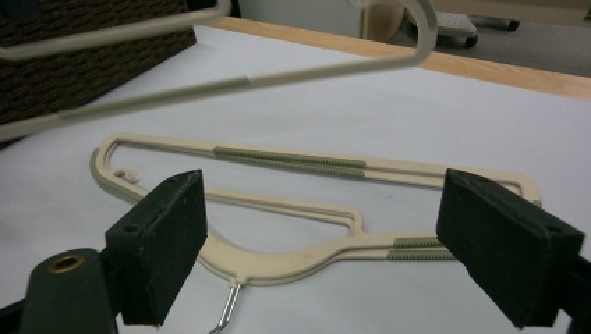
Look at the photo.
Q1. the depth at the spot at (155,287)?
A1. 2.7 inches

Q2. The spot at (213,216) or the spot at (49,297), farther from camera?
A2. the spot at (213,216)

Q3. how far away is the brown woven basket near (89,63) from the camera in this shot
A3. 15.2 inches

